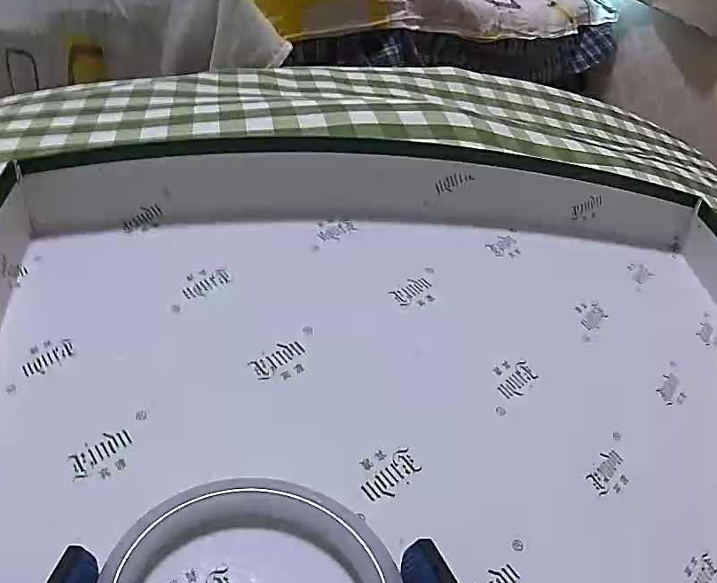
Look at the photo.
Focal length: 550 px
farther one between the spot at (277, 298) and the spot at (204, 499) = spot at (277, 298)
the spot at (0, 139) vs the spot at (232, 501) nearer camera = spot at (232, 501)
farthest of the spot at (486, 449) and the spot at (351, 218) = spot at (351, 218)
range the spot at (3, 240) to the spot at (486, 449) (meters) = 0.175
